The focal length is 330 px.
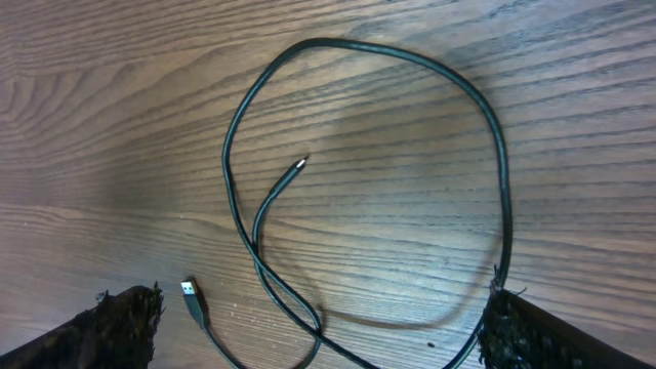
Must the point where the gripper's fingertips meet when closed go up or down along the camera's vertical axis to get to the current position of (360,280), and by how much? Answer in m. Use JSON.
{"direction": "down", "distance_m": 0.033}

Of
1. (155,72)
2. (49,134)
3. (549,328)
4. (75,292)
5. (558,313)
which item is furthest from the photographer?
(75,292)

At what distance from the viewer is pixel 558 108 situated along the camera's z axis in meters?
0.160

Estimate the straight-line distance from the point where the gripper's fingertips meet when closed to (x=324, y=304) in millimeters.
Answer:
164

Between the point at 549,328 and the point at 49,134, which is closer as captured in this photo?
the point at 549,328

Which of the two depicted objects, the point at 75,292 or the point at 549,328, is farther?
the point at 75,292

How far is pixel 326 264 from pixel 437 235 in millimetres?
80

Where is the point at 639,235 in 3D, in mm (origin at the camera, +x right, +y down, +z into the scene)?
(156, 26, 164)

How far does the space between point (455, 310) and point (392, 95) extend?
0.462 feet

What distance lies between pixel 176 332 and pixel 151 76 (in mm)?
242

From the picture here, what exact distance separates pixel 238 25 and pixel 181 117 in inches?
3.17

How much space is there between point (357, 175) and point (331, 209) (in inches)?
1.20

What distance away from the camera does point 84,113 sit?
27.8cm

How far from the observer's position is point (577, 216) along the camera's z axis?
0.562 ft

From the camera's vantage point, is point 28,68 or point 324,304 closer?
point 324,304

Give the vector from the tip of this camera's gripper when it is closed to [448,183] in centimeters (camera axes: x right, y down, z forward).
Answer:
(7.1, -3.4, 9.5)

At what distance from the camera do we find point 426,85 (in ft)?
0.584

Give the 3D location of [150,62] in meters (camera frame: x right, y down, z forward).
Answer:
(-0.126, -0.087, 0.238)

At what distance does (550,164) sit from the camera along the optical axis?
6.63 inches

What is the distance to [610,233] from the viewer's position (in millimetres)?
168

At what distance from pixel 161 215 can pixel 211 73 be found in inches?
5.27

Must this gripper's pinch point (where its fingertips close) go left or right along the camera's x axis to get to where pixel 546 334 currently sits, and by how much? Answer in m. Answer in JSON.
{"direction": "right", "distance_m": 0.048}

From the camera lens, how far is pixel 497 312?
8.9 cm

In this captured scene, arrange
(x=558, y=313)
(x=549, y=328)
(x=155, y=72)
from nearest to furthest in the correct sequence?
1. (x=549, y=328)
2. (x=558, y=313)
3. (x=155, y=72)

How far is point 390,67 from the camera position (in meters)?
0.182

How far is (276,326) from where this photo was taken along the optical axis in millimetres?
275

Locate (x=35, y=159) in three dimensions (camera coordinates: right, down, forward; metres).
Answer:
(-0.283, -0.023, 0.322)
